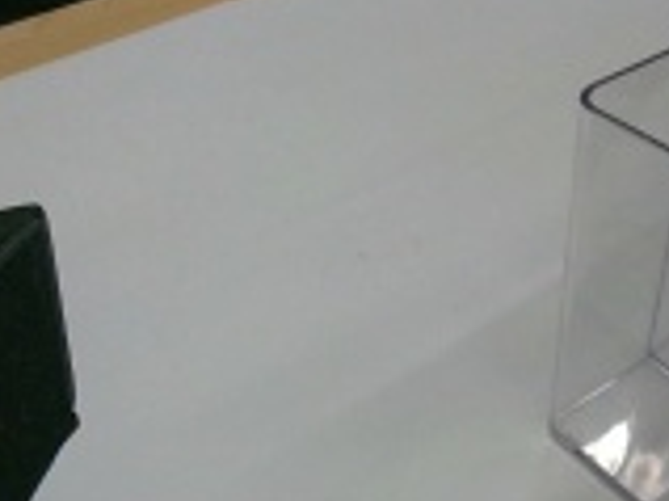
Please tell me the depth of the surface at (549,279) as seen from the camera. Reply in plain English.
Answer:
From where the picture was taken, the surface at (549,279) is about 29 cm away.
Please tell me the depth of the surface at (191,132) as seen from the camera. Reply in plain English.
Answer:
From where the picture was taken, the surface at (191,132) is about 38 cm away.
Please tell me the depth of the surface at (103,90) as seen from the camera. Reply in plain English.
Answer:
From where the picture was taken, the surface at (103,90) is about 41 cm away.
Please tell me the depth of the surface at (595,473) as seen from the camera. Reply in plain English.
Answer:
From where the picture was taken, the surface at (595,473) is about 23 cm away.
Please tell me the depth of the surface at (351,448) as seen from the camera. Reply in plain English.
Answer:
From where the picture was taken, the surface at (351,448) is about 25 cm away.
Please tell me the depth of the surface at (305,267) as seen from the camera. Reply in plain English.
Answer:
From where the picture was taken, the surface at (305,267) is about 31 cm away.
